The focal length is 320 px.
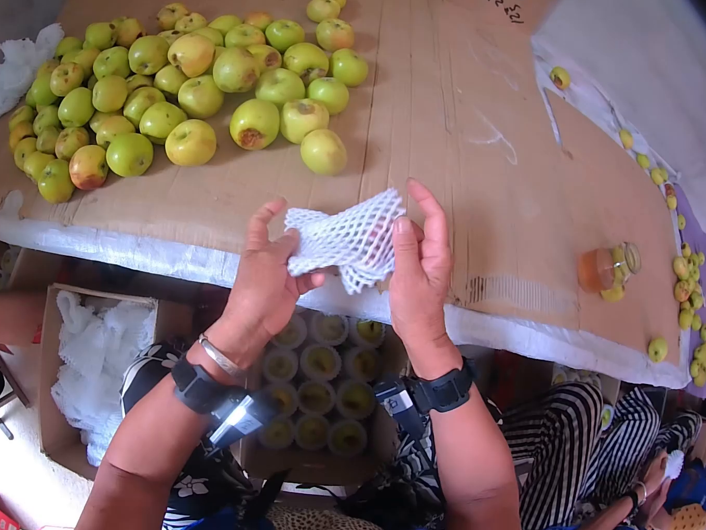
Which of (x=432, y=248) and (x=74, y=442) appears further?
(x=74, y=442)

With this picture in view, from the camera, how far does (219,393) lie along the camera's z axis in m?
0.238

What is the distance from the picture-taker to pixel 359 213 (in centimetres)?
27.7

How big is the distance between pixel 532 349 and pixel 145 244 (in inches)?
21.39

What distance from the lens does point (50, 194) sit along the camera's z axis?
0.274 m

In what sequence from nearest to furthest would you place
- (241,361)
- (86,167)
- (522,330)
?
(241,361)
(86,167)
(522,330)

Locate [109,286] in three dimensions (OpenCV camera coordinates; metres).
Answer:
(-0.610, 0.045, 0.633)

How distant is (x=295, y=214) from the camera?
315 millimetres

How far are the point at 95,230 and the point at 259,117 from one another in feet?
0.853

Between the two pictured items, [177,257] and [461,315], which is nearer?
[177,257]

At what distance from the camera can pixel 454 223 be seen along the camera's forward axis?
415 millimetres

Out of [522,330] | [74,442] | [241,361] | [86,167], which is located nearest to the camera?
[241,361]

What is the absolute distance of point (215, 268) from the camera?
1.126ft

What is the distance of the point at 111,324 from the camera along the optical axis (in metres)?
0.452

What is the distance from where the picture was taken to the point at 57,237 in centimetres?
30.1

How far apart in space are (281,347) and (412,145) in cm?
45.9

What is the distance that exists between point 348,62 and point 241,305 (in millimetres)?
383

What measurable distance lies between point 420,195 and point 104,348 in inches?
23.09

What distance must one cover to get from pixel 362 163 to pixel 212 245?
0.220 metres

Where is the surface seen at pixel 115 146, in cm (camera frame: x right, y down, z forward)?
(-29.0, -16.0, 30.0)

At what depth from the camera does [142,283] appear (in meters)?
0.645

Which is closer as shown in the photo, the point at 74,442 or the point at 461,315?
the point at 461,315

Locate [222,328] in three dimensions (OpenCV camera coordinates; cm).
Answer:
(-10.4, 5.1, 23.7)
